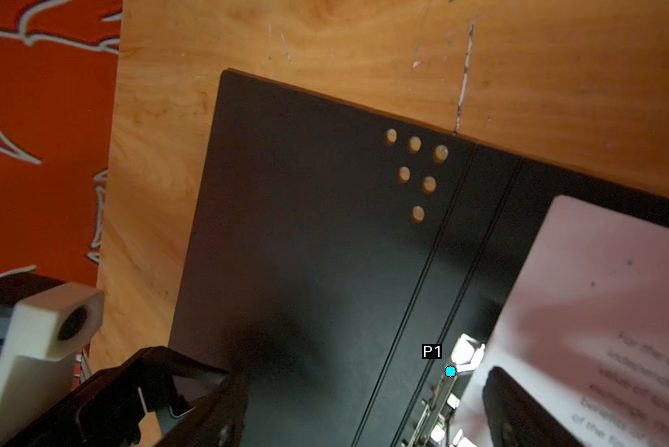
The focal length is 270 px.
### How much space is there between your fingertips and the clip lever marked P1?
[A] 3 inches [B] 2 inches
[B] 2 inches

